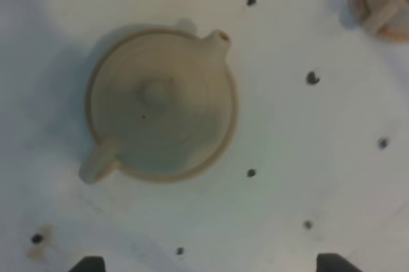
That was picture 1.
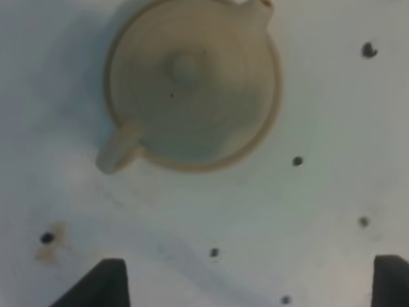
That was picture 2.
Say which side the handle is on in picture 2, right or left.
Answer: left
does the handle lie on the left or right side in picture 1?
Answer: left
